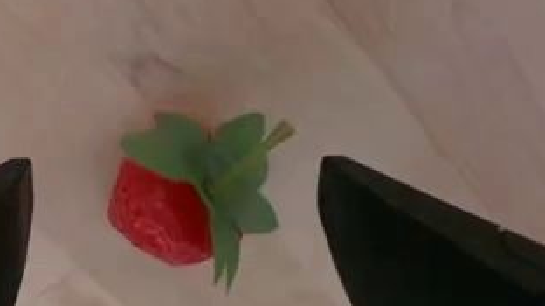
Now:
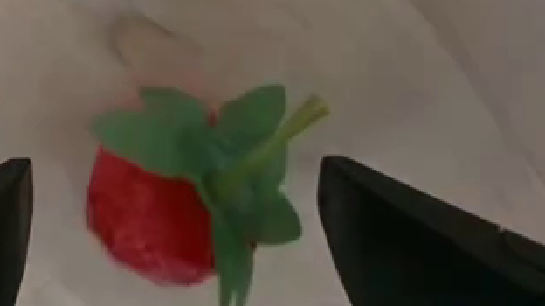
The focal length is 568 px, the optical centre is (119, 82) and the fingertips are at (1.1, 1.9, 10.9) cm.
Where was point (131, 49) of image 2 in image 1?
[148, 82]
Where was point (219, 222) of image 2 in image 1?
[214, 215]
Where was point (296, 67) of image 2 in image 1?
[273, 96]
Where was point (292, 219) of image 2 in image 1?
[270, 213]
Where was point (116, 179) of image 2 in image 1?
[136, 182]
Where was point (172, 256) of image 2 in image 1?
[179, 240]
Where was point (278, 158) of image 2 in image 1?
[259, 166]
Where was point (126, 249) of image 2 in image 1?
[143, 236]
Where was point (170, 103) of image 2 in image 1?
[178, 127]
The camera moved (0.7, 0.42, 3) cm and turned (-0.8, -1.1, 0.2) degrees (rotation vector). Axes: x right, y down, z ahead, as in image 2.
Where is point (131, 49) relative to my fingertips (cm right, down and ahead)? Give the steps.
In image 1: (148, 82)
Lens distortion: small
With the camera's turn undone = (148, 82) rotated by (0.8, 1.1, -0.2) degrees = (159, 74)
Disparity in x = 159 - 131 = 28 px
Pixels from centre = 159 - 119 = 40 px
Depth = (focal length · move right - pixels from centre · move ahead) / disparity = (568 · 0.7 - 40 · 3) / 28 = (397.6 - 120) / 28 = 277.6 / 28 = 9.9 cm
Right of the camera = (x - centre x) · depth / focal length = (131 - 119) · 9.9 / 568 = 0.2 cm
Down from the camera = (y - centre y) · depth / focal length = (49 - 82) · 9.9 / 568 = -0.6 cm
From the fingertips = (right, down, depth) - fingertips = (0.2, -0.6, 9.9) - (1.1, 1.9, 10.9) = (-0.9, -2.5, -1.0) cm
Is that point where the fingertips would close? no
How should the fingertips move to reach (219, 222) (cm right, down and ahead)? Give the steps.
In image 1: (214, 215)
Lens distortion: small
With the camera's turn undone = (214, 215) rotated by (0.8, 1.1, -0.2) degrees = (225, 207)
Disparity in y = 207 - 222 = -15 px
Pixels from centre = 207 - 82 = 125 px
Depth = (focal length · move down - pixels from centre · move ahead) / disparity = (568 · 0.42 - 125 · 3) / (-15) = (238.56 - 375) / (-15) = -136.44 / (-15) = 9.1 cm
Right of the camera = (x - centre x) · depth / focal length = (219 - 119) · 9.1 / 568 = 1.6 cm
Down from the camera = (y - centre y) · depth / focal length = (222 - 82) · 9.1 / 568 = 2.2 cm
From the fingertips = (right, down, depth) - fingertips = (1.6, 2.2, 9.1) - (1.1, 1.9, 10.9) = (0.5, 0.3, -1.8) cm
Is that point where the fingertips would close? yes
